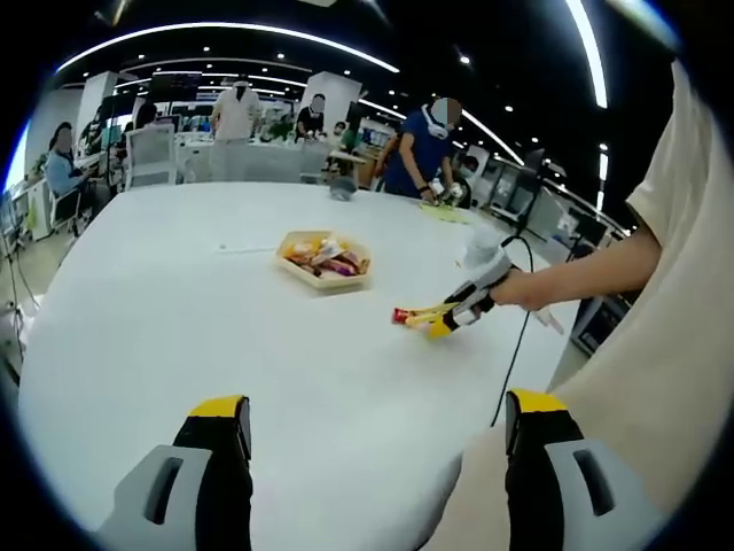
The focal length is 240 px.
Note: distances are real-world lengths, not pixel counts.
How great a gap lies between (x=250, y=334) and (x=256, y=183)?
0.845m

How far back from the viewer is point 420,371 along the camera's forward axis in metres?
0.346

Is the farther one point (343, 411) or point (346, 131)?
point (346, 131)

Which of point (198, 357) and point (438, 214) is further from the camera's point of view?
point (438, 214)

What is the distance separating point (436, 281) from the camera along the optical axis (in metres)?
0.606

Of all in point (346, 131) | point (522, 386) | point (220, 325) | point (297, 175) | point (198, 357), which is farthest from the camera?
point (346, 131)

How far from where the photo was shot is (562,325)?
64.5cm

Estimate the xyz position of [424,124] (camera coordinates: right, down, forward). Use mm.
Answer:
(320, -984, 1254)

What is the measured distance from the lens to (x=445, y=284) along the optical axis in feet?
2.005

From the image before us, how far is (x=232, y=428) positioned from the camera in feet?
0.226

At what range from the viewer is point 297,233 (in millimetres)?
530

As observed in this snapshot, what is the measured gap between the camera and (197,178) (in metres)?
1.846

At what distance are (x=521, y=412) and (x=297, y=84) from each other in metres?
7.046

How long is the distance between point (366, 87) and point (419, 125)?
511.8 cm

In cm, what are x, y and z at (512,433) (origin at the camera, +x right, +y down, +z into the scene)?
(5.8, 6.3, 7.6)

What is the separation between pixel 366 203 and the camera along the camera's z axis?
1040 millimetres

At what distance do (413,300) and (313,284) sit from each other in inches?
8.23
